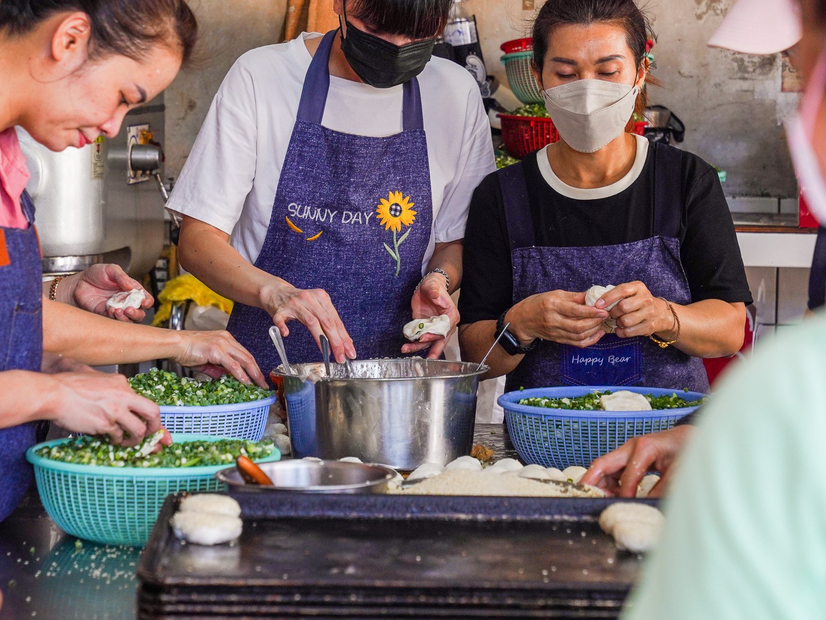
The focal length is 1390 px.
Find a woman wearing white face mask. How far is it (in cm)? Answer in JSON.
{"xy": [599, 228], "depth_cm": 235.6}
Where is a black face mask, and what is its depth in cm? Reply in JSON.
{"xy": [383, 57], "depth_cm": 225.9}
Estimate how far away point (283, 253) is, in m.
2.401
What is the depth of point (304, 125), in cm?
239.6
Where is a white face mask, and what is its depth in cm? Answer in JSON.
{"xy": [590, 111], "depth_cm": 228.1}
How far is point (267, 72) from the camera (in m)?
2.414
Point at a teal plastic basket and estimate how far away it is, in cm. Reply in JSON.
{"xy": [116, 492], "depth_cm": 167.6}
